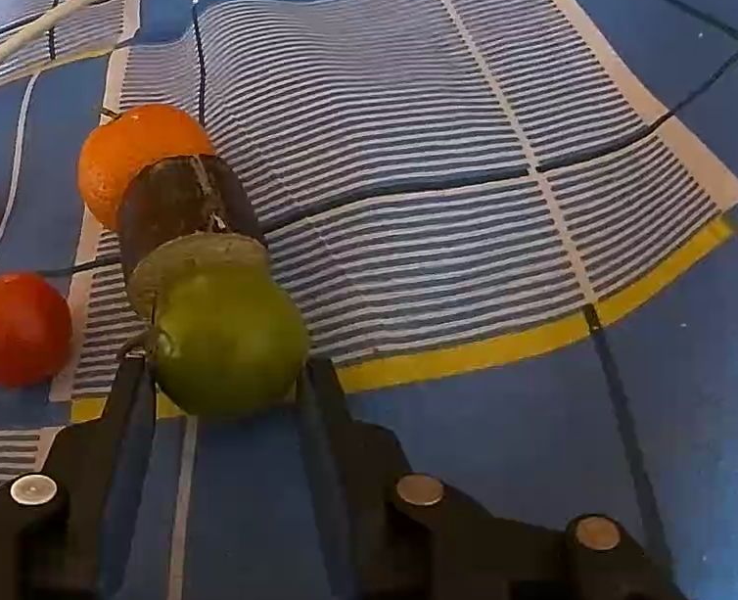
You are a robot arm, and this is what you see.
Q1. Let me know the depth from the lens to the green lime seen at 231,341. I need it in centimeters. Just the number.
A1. 11.1

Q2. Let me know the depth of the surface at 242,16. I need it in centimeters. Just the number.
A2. 20.7

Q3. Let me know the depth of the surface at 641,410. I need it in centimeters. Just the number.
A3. 11.5

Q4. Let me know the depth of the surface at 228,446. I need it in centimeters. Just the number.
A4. 12.8

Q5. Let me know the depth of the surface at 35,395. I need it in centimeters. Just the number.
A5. 14.2

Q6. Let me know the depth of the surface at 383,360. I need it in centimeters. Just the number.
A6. 13.4

